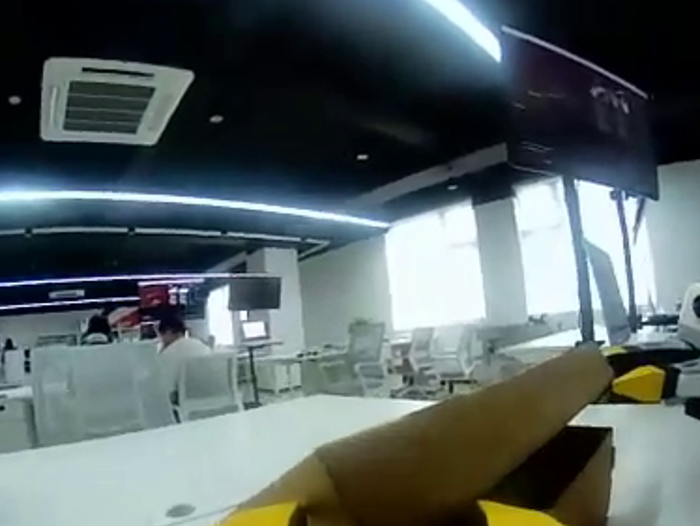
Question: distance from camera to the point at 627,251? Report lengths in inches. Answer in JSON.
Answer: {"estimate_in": 55.1}

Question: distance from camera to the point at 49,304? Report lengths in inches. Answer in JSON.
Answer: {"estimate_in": 184.5}

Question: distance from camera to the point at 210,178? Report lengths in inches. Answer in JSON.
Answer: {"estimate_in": 157.2}

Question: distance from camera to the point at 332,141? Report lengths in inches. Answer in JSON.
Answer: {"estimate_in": 147.3}

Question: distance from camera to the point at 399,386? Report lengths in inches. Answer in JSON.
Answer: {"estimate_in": 163.7}

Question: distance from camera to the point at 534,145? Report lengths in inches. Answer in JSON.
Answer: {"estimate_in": 29.9}

